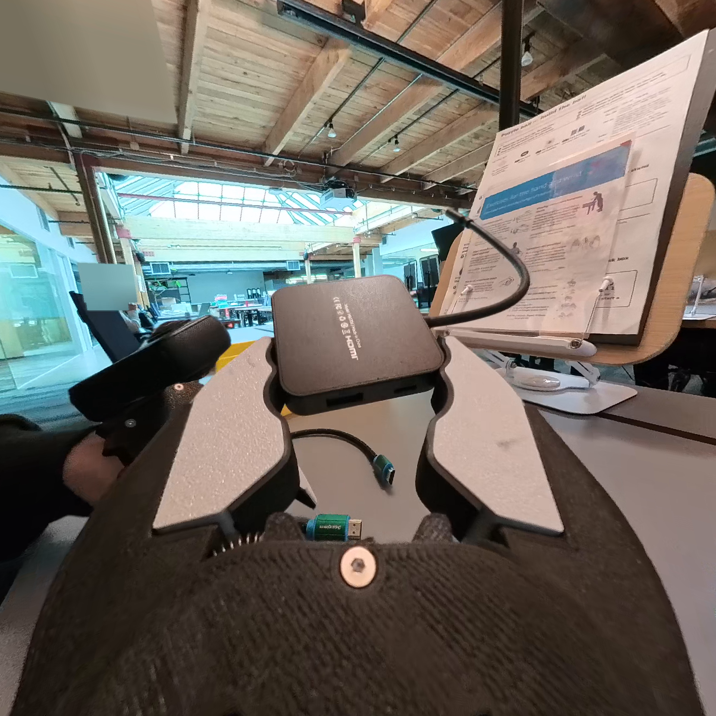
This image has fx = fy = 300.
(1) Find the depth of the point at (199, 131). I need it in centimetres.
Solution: 436.1 cm.
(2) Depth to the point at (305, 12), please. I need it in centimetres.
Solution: 225.0 cm.
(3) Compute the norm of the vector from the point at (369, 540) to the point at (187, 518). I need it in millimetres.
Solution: 198 mm.
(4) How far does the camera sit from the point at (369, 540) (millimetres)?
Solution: 224 mm.
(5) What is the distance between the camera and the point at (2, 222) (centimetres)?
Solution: 397.8 cm.
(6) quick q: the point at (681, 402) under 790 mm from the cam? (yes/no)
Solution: Yes.
